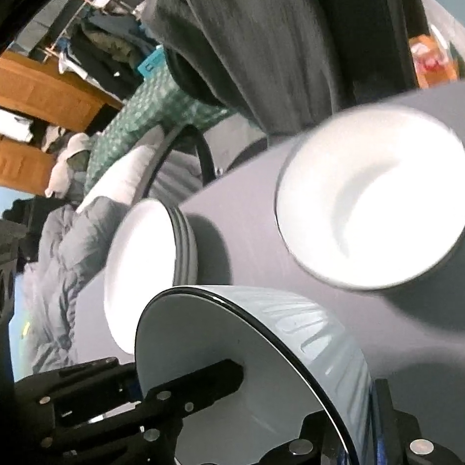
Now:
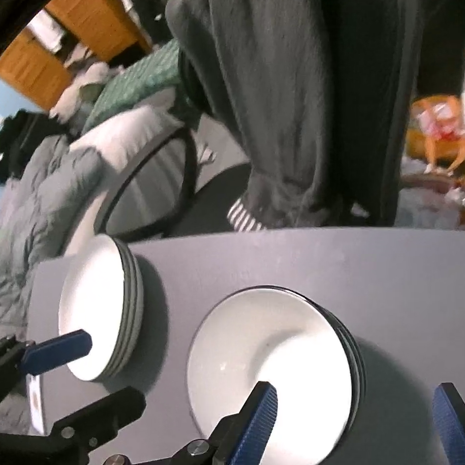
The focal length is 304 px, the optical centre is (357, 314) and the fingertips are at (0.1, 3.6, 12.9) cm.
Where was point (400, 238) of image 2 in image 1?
[429, 96]
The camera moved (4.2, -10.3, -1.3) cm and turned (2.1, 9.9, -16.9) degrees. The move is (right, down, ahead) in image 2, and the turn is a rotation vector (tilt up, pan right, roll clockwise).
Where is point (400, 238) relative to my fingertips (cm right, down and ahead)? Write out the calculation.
Same point in image 1: (429, 96)
Lens distortion: too large to triangulate
Estimated depth ≈ 25.5 cm
Right of the camera ≈ 3.8 cm
Down from the camera ≈ -6.6 cm
From the fingertips = (right, down, depth) - fingertips = (3.8, -6.6, 25.5) - (0.1, 3.6, 12.9) = (3.7, -10.2, 12.6) cm
Would the fingertips close on that exact spot? no
